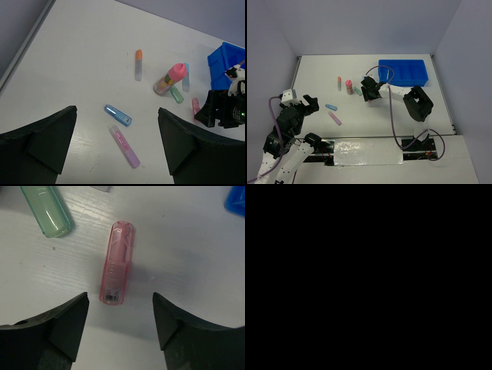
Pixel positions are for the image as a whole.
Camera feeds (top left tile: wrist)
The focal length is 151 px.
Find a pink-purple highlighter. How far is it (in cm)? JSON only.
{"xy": [124, 146], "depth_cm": 38.4}
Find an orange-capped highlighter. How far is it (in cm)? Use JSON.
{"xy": [138, 65], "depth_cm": 50.4}
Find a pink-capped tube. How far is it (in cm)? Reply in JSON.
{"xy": [170, 78], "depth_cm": 41.4}
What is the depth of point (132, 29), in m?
0.583
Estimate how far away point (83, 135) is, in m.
0.383
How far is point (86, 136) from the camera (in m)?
0.384
